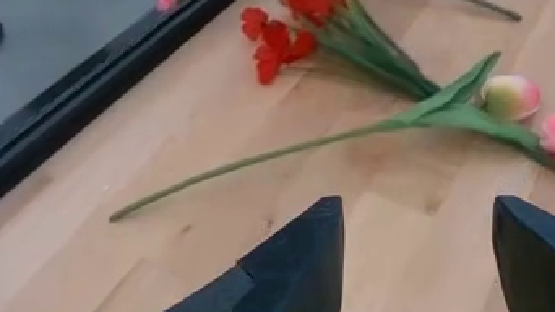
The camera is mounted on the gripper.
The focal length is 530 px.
Question: Could you estimate how far the spot at pixel x=120, y=272 is from the camera?
(A) 148.2 cm
(B) 69.4 cm
(C) 32.5 cm
Answer: C

Question: Give me the depth of the spot at pixel x=239, y=0.
(A) 23.4 cm
(B) 213.8 cm
(C) 102.3 cm
(D) 48.9 cm
Answer: D

Question: Please report the distance between the lens and the spot at pixel x=266, y=205.
(A) 15.4 cm
(B) 7.0 cm
(C) 74.3 cm
(D) 33.8 cm
Answer: D

